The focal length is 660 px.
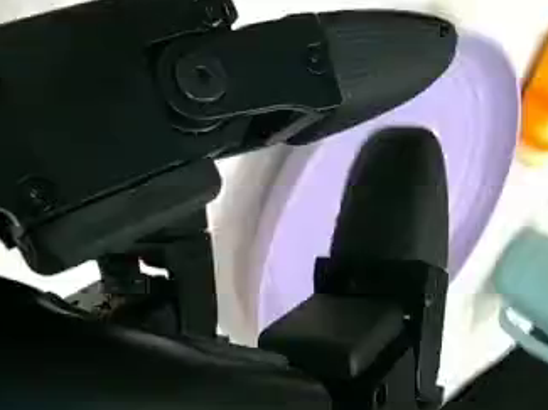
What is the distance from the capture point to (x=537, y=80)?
0.404 metres

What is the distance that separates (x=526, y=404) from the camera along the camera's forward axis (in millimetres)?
921

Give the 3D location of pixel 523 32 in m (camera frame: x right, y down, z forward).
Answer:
(0.148, -0.102, 0.385)

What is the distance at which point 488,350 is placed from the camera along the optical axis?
612 mm

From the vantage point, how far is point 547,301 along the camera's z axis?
1.637 feet

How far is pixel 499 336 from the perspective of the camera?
0.616 meters

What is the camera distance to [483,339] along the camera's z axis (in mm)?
587

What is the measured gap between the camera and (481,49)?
32.8 cm

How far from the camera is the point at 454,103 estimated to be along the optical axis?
0.357 meters

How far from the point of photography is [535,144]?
0.423 meters

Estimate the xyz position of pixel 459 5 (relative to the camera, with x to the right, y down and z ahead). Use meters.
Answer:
(0.094, -0.100, 0.330)
